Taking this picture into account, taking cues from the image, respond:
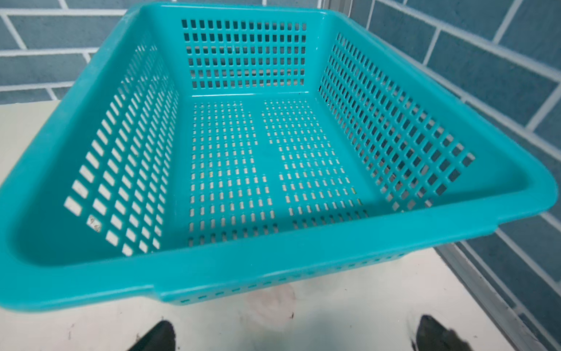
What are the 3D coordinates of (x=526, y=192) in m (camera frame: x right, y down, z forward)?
(0.126, 0.008, 0.119)

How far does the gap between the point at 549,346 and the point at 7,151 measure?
554 mm

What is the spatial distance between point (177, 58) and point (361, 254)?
0.322m

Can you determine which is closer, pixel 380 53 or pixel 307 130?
pixel 380 53

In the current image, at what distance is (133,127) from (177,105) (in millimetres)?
135

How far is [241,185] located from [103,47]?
0.149 metres

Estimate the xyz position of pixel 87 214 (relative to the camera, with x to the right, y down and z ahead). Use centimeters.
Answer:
(-9.6, 1.8, 12.6)

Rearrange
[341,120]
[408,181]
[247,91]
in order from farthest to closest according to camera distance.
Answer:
[247,91] > [341,120] > [408,181]

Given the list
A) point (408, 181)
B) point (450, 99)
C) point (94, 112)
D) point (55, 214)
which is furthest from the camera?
point (408, 181)

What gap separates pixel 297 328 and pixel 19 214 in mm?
156

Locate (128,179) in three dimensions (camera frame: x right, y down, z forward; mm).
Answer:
(-101, 3, 169)

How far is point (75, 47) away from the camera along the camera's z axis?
1.137 ft

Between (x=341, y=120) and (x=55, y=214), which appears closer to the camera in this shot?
(x=55, y=214)

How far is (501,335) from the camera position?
0.549 feet

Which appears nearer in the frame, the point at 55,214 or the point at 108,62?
the point at 55,214

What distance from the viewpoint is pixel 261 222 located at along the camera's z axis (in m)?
0.220

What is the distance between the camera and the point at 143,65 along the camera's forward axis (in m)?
0.242

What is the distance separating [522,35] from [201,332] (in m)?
0.319

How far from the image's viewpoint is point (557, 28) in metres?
0.172

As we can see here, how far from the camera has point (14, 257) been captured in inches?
3.29

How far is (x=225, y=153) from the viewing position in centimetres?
28.3

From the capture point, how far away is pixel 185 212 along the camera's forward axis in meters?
0.223

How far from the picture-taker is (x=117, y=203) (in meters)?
0.157
